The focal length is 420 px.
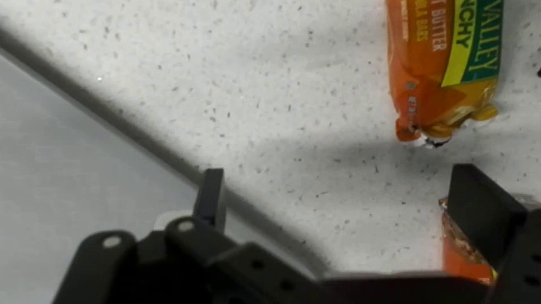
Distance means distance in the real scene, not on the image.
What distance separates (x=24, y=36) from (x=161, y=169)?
0.088m

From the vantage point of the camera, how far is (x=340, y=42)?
189 millimetres

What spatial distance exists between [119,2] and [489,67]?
0.521ft

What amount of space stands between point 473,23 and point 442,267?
0.148 metres

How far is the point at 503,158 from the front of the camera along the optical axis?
0.215 m

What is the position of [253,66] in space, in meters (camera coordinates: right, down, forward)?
(-0.008, -0.040, 0.195)

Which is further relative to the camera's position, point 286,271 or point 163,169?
point 163,169

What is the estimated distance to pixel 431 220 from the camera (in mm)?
233

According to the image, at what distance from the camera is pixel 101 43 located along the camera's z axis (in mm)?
191

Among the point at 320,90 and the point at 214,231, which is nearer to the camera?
the point at 214,231

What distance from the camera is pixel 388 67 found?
0.636 ft

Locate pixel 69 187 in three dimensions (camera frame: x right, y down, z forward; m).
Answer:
(-0.109, 0.019, 0.224)

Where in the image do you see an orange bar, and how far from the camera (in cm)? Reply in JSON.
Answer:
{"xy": [464, 267], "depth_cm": 21.8}

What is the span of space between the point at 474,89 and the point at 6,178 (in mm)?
234

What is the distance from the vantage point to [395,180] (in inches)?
8.73

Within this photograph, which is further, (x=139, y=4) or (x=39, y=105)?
(x=39, y=105)

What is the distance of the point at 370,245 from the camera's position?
0.242 metres

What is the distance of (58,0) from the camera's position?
18.2 centimetres
